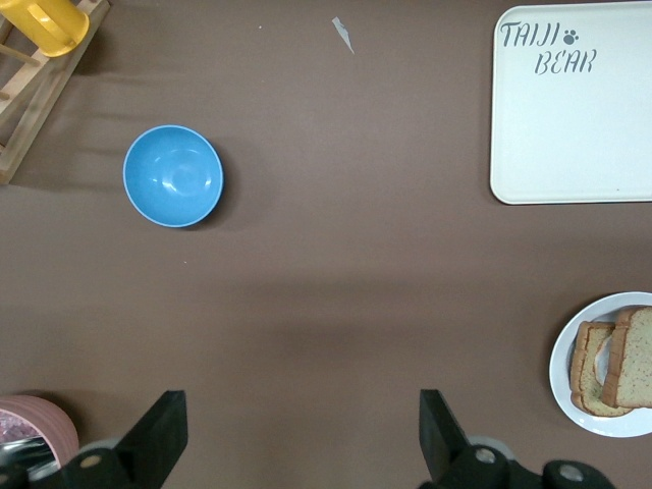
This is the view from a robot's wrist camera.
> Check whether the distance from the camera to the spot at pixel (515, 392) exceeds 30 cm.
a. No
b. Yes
b
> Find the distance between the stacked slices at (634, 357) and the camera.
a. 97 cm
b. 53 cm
b
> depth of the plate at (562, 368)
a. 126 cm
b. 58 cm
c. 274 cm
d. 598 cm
b
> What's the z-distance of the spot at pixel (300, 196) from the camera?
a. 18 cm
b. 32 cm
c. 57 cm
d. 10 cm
c
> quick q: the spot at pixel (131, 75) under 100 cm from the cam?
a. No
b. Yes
b
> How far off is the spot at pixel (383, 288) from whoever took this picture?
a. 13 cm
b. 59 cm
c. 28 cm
b
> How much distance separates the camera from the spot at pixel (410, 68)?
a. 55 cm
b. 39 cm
a
